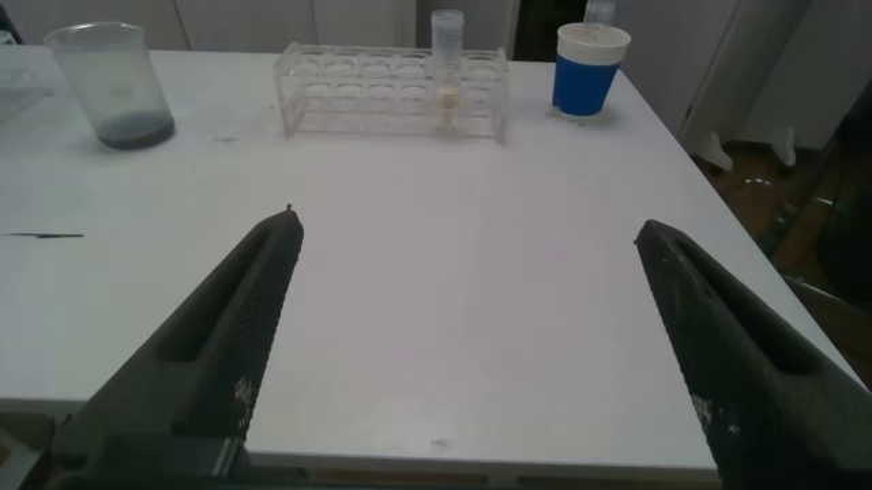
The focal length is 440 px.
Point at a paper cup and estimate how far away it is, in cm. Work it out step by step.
Location: (589, 56)
Endpoints: (587, 118), (593, 38)
Apparent size = sqrt((593 - 587)^2 + (118 - 38)^2) = 80 px
Actual size ≈ 9.0 cm
Depth = focal length * actual size / apparent size = 440 * 9.0 / 80 = 49.5 cm
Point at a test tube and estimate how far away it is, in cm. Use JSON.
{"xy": [446, 80], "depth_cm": 45.3}
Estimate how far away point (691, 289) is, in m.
0.10
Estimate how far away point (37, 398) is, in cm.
25.2
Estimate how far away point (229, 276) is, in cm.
9.3
